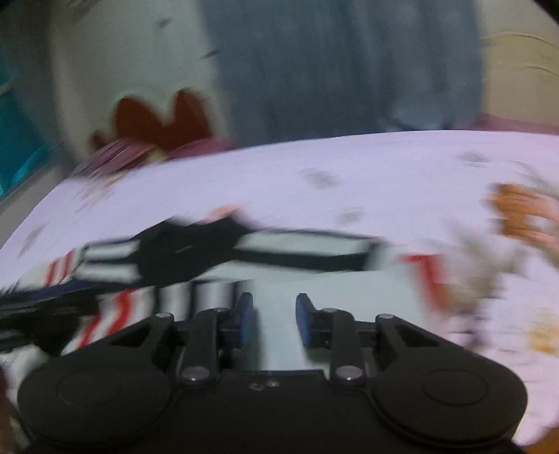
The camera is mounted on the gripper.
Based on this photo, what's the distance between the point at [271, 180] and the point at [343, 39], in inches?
46.6 inches.
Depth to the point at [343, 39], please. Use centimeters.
99.3 centimeters.
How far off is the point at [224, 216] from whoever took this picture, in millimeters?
299 millimeters.
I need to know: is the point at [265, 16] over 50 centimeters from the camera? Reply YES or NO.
YES.
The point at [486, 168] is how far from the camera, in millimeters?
251 millimeters.
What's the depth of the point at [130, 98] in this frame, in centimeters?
153.9 centimeters.
